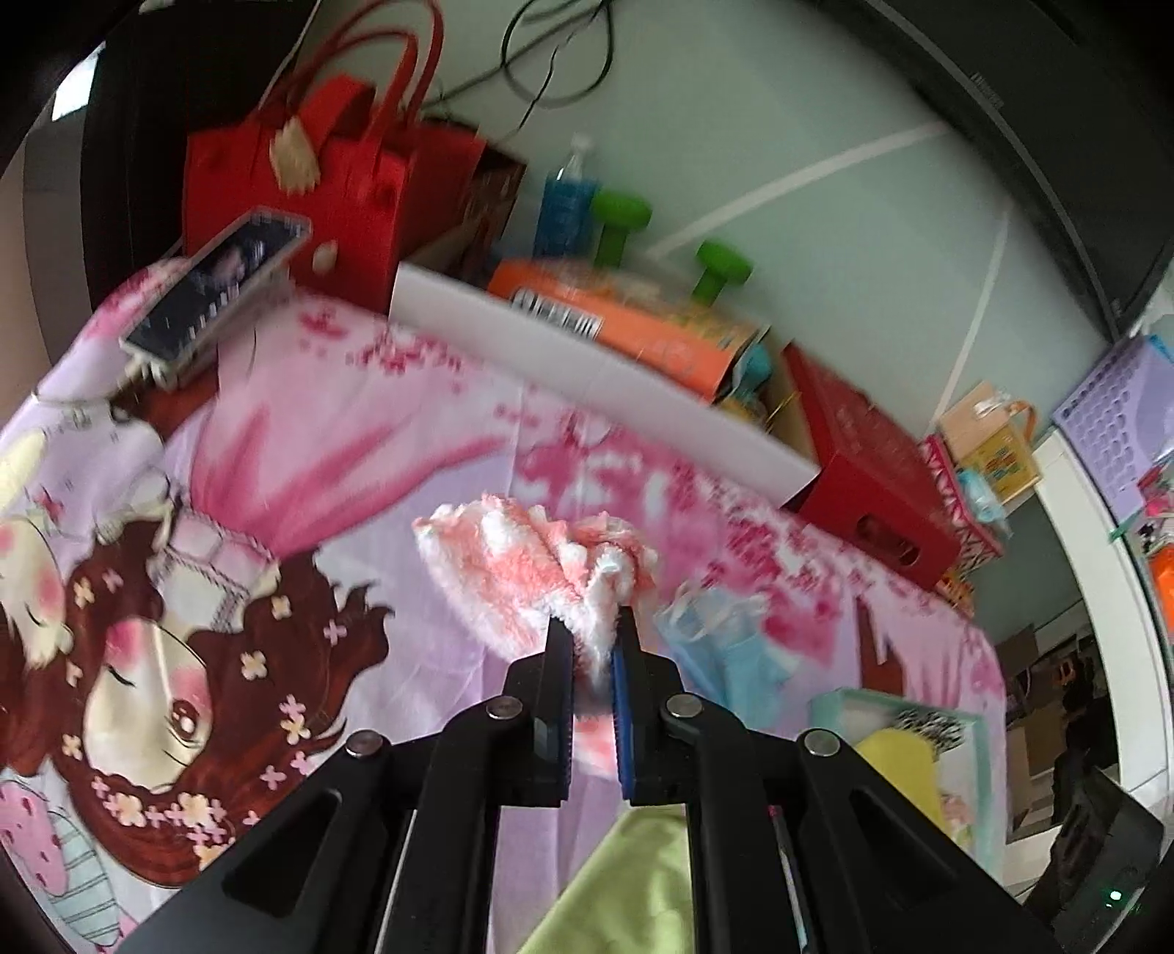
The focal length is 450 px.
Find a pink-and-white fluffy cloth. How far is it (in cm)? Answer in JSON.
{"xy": [511, 568], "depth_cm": 12.5}
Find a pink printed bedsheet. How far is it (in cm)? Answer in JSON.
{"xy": [218, 594], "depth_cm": 15.5}
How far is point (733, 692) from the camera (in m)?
0.205
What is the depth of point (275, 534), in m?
0.185
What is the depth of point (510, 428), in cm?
29.2
